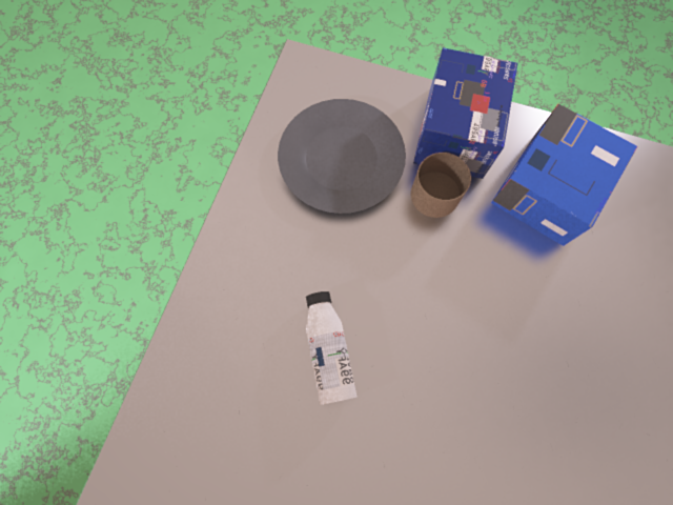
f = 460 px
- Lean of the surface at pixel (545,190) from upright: 89 deg
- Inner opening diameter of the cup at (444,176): 6.4 centimetres
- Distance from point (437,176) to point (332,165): 14.5 centimetres
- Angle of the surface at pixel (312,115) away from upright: 77 deg
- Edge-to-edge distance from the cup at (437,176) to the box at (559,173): 4.2 centimetres
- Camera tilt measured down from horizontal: 73 deg
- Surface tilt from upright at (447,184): 89 deg
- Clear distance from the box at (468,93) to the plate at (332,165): 1.2 centimetres
